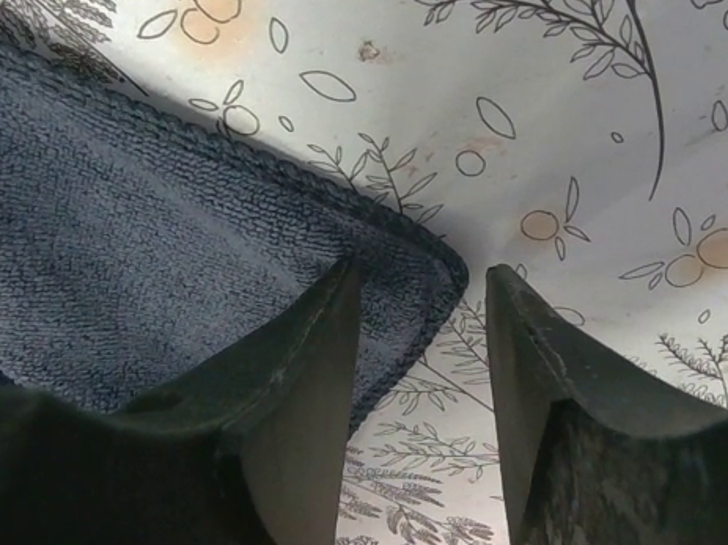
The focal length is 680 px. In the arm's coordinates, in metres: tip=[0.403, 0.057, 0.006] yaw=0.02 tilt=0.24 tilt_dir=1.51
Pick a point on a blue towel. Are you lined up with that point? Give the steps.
Blue towel: at (18, 236)
Where the gripper would land: (420, 269)
Error right in the picture: about -0.081 m
Error up in the picture: about 0.016 m
Picture right, in the arm's axes = (cos(yaw), sin(yaw)) = (cos(0.02), sin(0.02)) = (1.000, 0.020)
Picture up, in the arm's axes = (-sin(yaw), cos(yaw)) = (-0.020, 1.000)
Move = error right * picture right + error up * picture up = -0.081 * (1.000, 0.020) + 0.016 * (-0.020, 1.000) = (-0.081, 0.014) m
Goal = tip + move = (0.403, 0.057) + (-0.081, 0.014) = (0.322, 0.071) m
Length of the move = sqrt((-0.081)^2 + 0.014^2) = 0.082 m
Lined up (within 0.02 m)? 0.082 >= 0.02, so no
